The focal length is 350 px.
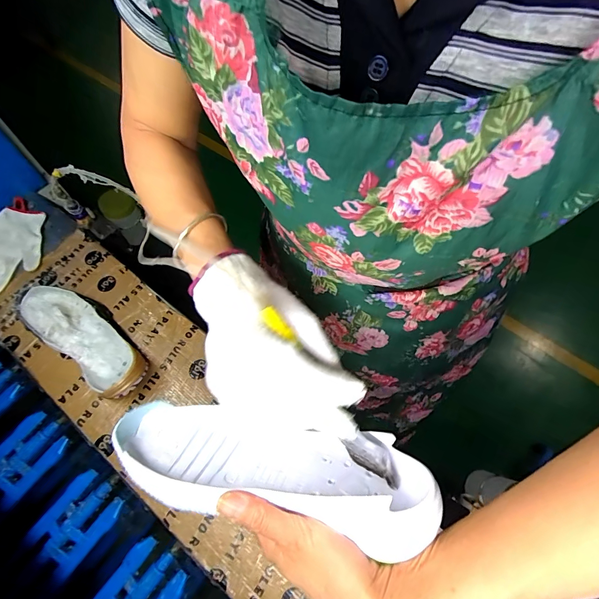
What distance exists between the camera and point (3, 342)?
61.7 centimetres

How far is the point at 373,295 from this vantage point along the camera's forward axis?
33.0cm

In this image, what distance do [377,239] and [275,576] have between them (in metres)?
0.479

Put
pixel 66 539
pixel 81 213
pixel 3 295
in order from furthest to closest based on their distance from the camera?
pixel 81 213
pixel 3 295
pixel 66 539

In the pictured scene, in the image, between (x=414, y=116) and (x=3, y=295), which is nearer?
(x=414, y=116)

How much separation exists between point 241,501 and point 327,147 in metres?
0.221

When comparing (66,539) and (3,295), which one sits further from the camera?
(3,295)

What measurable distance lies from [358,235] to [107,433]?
528 mm

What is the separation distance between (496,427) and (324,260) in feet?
4.477

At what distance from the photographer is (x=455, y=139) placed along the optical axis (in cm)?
15.4

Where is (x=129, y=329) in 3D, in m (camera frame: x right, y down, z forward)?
(-0.304, 0.053, 0.618)

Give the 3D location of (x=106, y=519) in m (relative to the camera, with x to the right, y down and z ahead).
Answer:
(-0.288, 0.329, 0.517)

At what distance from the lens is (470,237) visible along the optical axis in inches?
7.80

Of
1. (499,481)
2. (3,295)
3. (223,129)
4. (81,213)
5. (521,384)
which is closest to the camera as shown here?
(223,129)

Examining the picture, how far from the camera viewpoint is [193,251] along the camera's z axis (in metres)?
0.302

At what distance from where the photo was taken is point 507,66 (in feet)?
0.498

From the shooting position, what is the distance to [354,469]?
278 mm

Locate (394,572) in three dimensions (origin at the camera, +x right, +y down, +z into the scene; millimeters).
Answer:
(60, 171, 217)

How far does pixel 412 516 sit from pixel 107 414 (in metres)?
0.500

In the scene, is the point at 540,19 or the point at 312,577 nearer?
the point at 540,19

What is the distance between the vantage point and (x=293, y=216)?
22.0 cm

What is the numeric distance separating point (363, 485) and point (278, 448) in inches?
2.92

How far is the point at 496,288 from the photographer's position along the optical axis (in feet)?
1.154
